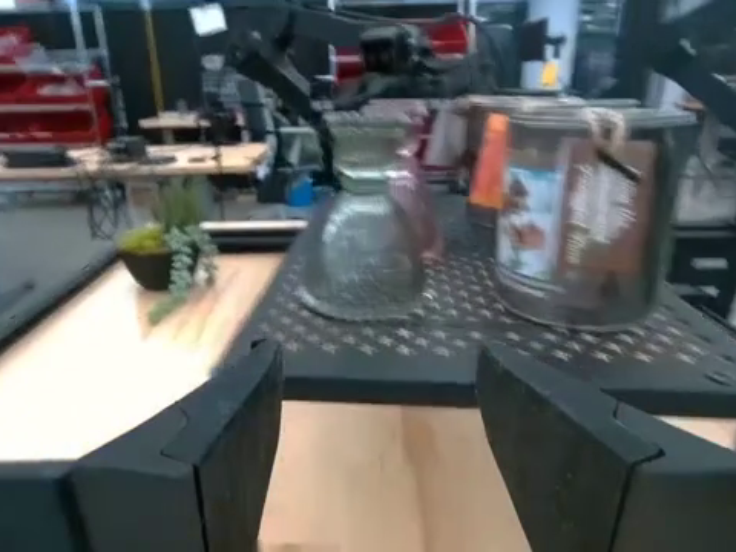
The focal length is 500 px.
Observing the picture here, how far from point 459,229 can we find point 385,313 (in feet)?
0.519

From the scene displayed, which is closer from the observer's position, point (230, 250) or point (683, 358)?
point (683, 358)

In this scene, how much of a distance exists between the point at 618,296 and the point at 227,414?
0.185 m

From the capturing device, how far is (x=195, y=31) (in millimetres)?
4431

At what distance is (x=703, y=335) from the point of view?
0.700 feet

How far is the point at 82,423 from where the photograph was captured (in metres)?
0.367

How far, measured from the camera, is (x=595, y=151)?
0.190 meters

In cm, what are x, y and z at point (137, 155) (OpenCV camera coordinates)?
(-99.1, -51.6, 206.8)

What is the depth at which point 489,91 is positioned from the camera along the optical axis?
61.4 centimetres

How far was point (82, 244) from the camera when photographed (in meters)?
3.443

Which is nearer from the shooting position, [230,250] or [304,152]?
[230,250]

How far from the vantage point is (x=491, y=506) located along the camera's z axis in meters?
0.302

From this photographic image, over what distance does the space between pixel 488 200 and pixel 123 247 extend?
46.6 cm

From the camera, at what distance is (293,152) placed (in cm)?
350.4

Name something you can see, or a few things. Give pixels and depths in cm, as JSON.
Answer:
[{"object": "glassy holder", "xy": [365, 230], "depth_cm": 23.4}]

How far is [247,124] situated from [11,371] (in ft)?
10.742

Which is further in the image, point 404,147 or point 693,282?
point 693,282

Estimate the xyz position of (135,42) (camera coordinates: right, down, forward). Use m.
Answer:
(-2.098, -2.110, 4.344)
